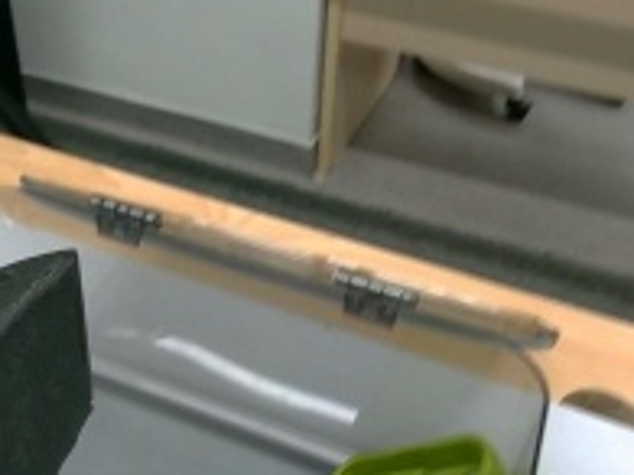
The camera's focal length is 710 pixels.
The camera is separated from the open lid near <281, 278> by 26 cm.
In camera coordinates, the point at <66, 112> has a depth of 172 cm.
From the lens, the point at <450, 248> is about 144 cm away.
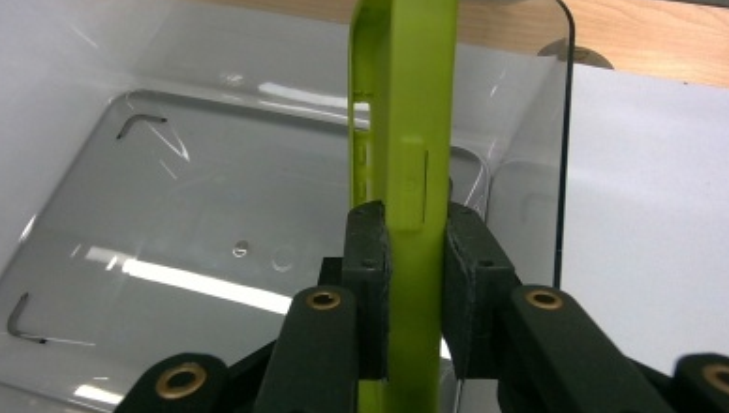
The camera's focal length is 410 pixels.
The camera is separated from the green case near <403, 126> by 7 cm.
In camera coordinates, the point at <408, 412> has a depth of 8 cm.
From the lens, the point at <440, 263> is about 8 cm away.
